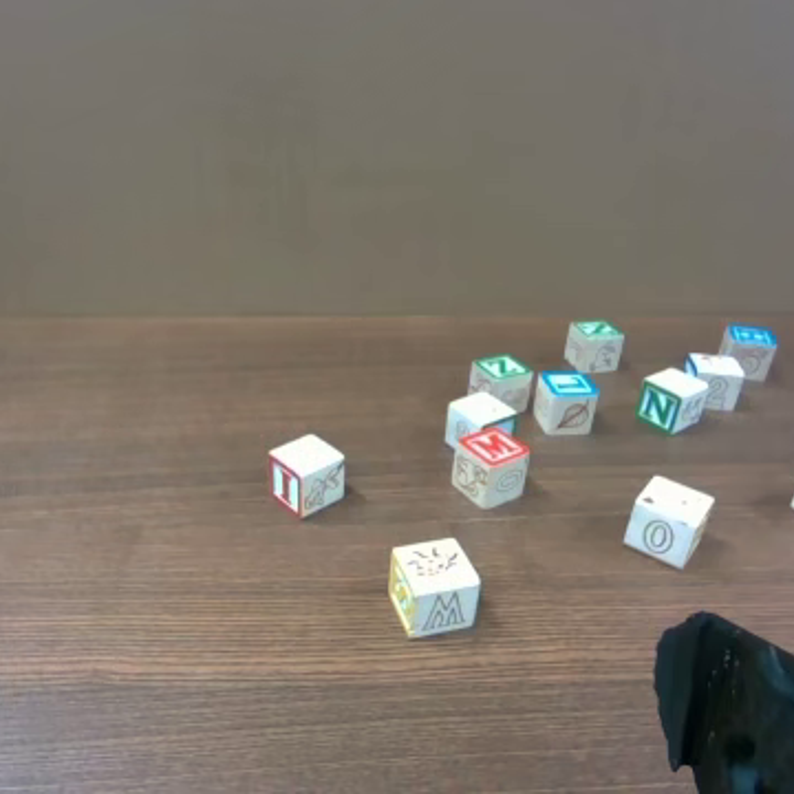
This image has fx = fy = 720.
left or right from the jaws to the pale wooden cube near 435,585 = Right.
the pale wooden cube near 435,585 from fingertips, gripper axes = 1.8 inches to the right; 5.3 inches down; 6.7 inches forward.
